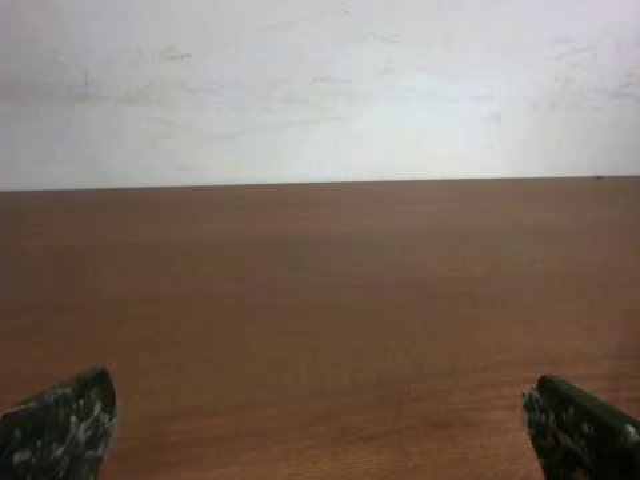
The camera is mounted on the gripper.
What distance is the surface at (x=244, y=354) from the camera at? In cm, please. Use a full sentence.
The depth of the surface at (x=244, y=354) is 33.7 centimetres.
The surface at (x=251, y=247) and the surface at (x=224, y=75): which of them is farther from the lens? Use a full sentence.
Comparing the surface at (x=224, y=75) and the surface at (x=251, y=247), the more distant object is the surface at (x=224, y=75).
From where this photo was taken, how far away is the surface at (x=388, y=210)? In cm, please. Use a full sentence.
Looking through the camera, the surface at (x=388, y=210) is about 56.7 centimetres away.
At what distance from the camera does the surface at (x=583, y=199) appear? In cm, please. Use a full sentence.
The surface at (x=583, y=199) is at a depth of 62.7 centimetres.
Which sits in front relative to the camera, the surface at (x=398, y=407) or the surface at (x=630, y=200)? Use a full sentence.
Of the surface at (x=630, y=200) and the surface at (x=398, y=407), the one nearer the lens is the surface at (x=398, y=407).
